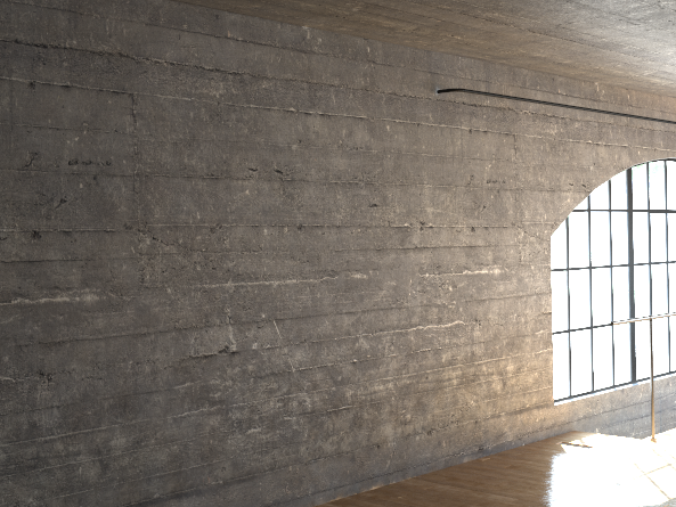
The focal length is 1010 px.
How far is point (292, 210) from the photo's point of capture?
5189 mm

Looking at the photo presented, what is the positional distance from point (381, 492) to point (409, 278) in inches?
48.1

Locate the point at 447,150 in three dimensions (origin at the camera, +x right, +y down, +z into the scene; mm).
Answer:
(669, -628, 6123)

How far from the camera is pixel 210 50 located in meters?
4.81

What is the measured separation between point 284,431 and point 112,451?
3.34 ft

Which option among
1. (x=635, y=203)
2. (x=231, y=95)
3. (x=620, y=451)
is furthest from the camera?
(x=635, y=203)

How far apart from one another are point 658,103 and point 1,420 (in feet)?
19.6

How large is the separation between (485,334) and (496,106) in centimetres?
148

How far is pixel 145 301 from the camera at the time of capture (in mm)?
4542

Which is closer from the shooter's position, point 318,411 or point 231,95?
point 231,95

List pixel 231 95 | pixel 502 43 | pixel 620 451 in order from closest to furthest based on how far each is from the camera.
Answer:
pixel 231 95, pixel 502 43, pixel 620 451

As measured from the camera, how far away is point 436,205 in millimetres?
6042

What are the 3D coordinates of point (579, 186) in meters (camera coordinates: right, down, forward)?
(1.75, -0.49, 7.23)

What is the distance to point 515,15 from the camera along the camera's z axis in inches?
199

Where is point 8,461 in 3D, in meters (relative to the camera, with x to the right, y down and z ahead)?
(-1.32, 0.83, 4.07)

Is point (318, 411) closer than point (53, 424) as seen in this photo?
No

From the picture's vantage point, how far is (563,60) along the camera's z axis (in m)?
6.44

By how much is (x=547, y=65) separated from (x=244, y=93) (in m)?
2.51

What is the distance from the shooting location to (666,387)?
8.18 m

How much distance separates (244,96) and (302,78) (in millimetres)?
423

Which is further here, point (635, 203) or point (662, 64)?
point (635, 203)

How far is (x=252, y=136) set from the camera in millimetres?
4995

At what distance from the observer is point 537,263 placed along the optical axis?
22.4 ft
